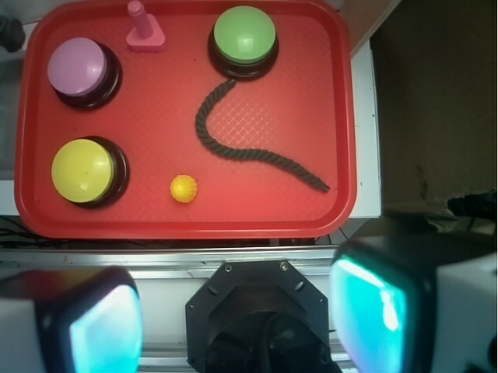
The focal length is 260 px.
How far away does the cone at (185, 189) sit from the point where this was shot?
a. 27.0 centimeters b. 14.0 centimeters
a
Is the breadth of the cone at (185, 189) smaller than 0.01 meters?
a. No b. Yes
a
